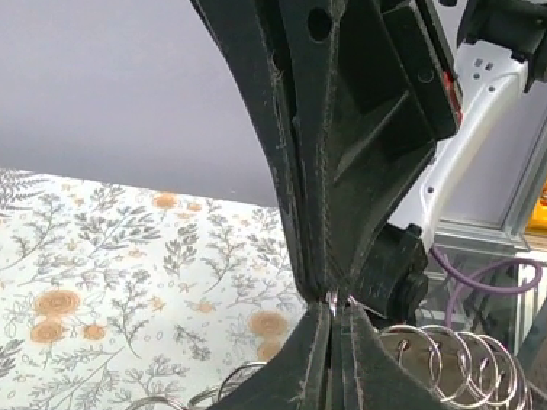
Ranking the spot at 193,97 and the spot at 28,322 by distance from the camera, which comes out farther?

The spot at 193,97.

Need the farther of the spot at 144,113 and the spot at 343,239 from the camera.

The spot at 144,113.

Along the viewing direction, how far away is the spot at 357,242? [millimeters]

Approx. 172 mm.

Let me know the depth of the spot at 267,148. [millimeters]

Approx. 172 mm.

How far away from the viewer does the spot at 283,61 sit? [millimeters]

Approx. 173 mm.

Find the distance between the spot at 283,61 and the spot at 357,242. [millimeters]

Approx. 59 mm.

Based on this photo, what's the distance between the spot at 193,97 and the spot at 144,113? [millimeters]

Approx. 70 mm.

